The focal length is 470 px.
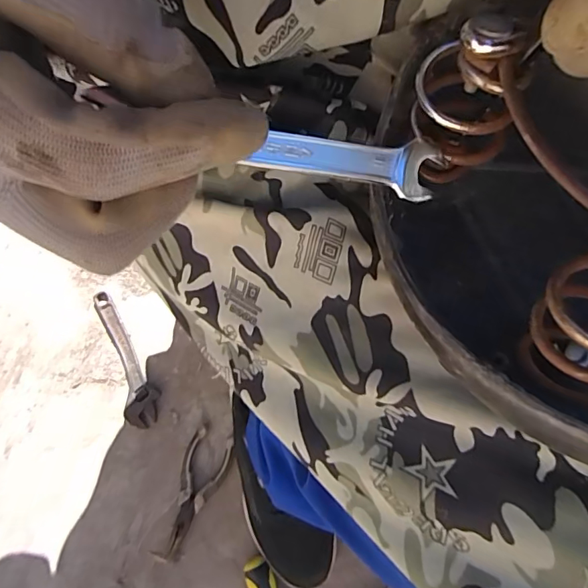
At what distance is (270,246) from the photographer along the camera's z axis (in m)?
0.222

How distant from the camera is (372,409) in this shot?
8.46 inches

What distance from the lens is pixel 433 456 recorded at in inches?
7.73

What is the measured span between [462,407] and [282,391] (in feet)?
0.304

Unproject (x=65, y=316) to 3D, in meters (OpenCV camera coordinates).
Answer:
(-0.315, 0.031, 0.646)

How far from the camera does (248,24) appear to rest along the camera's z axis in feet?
0.581

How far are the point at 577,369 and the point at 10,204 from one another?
17.4cm

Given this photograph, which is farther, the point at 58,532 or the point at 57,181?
the point at 58,532

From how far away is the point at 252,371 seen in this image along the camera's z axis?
0.841ft

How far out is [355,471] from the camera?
211mm

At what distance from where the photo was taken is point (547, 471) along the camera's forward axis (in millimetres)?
176

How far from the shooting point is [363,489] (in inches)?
8.39

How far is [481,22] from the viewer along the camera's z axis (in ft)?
0.507

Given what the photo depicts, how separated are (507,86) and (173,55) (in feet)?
0.353

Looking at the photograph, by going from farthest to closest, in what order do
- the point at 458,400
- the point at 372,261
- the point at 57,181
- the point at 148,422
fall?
1. the point at 148,422
2. the point at 372,261
3. the point at 458,400
4. the point at 57,181

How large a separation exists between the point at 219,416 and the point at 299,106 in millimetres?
481

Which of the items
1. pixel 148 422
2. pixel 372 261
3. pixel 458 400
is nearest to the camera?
pixel 458 400

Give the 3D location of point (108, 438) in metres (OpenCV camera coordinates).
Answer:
(-0.241, 0.187, 0.607)

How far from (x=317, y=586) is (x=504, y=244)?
50.0 centimetres

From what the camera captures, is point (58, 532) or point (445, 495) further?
point (58, 532)

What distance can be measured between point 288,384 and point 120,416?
0.450 metres

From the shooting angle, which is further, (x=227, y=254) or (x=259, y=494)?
(x=259, y=494)

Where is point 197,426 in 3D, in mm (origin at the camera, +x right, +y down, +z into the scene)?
(-124, 171, 604)
